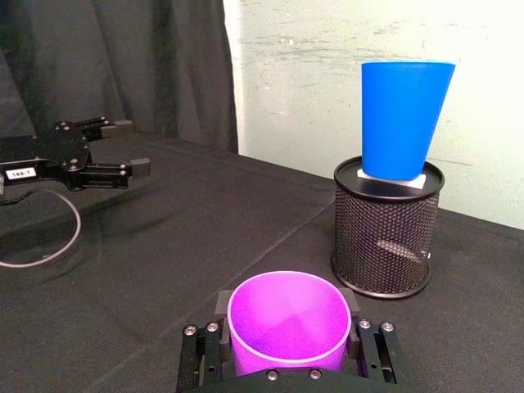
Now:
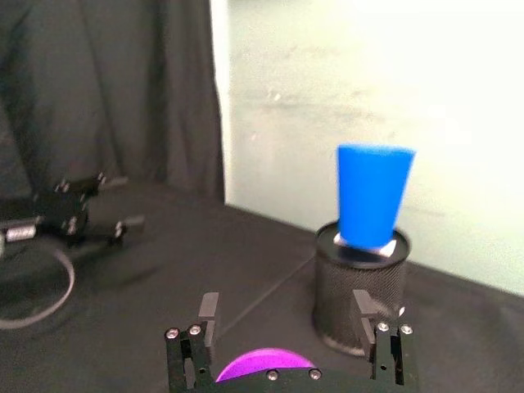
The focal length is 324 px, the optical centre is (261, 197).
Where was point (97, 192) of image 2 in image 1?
[99, 135]
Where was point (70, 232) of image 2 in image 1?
[71, 171]
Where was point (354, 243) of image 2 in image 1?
[379, 176]
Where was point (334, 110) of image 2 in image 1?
[354, 53]
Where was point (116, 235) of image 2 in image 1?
[121, 175]
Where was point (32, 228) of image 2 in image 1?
[32, 169]
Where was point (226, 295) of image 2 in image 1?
[240, 241]
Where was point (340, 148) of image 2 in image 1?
[364, 65]
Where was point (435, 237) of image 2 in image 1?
[460, 188]
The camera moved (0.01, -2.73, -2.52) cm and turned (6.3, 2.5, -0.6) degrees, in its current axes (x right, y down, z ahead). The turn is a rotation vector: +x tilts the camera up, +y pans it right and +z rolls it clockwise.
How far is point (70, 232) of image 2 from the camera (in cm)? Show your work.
Match in image 1: (71, 171)
Lens distortion: small
With the camera's turn undone = (71, 171) rotated by (-6.3, -2.5, 0.6) degrees = (52, 204)
Disparity in y = 204 − 232 = -28 px
Pixels from centre = 204 − 197 = 7 px
Depth = (focal length × move down − pixels from centre × move ahead) / disparity = (324 × (-2.73) − 7 × (-2.52)) / (-28) = (-884.52 − (-17.64)) / (-28) = -866.88 / (-28) = 31.0 cm
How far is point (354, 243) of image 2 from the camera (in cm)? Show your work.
Match in image 1: (379, 176)
Lens distortion: small
With the camera's turn undone = (379, 176) rotated by (-6.3, -2.5, 0.6) degrees = (363, 213)
Disparity in y = 213 − 243 = -30 px
Pixels from centre = 213 − 197 = 16 px
Depth = (focal length × move down − pixels from centre × move ahead) / disparity = (324 × (-2.73) − 16 × (-2.52)) / (-30) = (-884.52 − (-40.32)) / (-30) = -844.2 / (-30) = 28.1 cm
